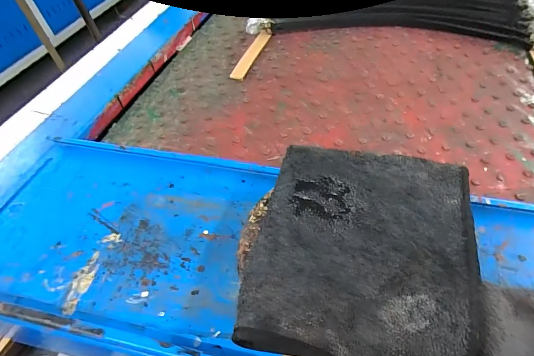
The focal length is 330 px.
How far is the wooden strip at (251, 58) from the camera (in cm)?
57.1
